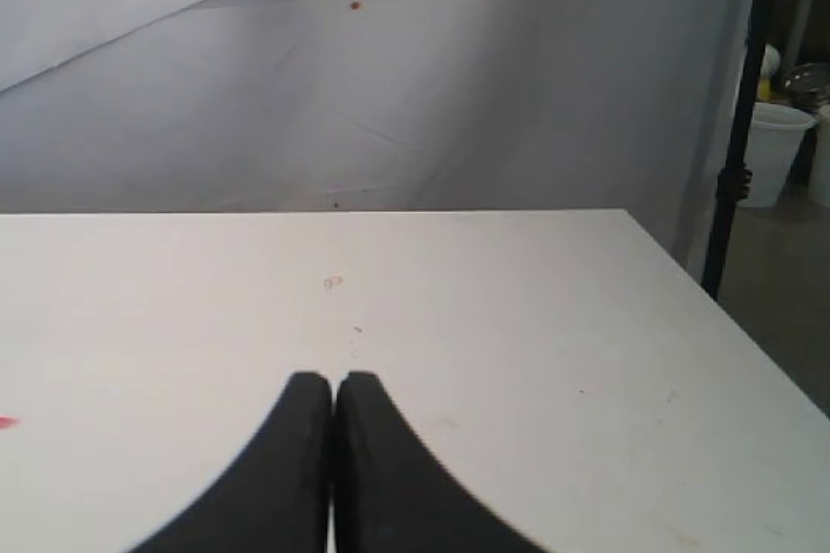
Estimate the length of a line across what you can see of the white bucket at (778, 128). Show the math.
Actual size ≈ 35.7 cm
Edges: (765, 206), (785, 106)
Apparent size = √((785 - 765)² + (206 - 106)²) = 102 px
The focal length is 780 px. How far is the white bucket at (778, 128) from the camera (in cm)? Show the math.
Depth = focal length · actual size / apparent size = 780 · 35.7 / 102 = 273.0 cm
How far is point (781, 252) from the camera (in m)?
2.381
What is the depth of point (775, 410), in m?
0.465
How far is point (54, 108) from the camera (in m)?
0.942
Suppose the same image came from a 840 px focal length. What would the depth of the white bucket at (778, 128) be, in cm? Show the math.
Depth = focal length · actual size / apparent size = 840 · 35.7 / 102 = 294.0 cm
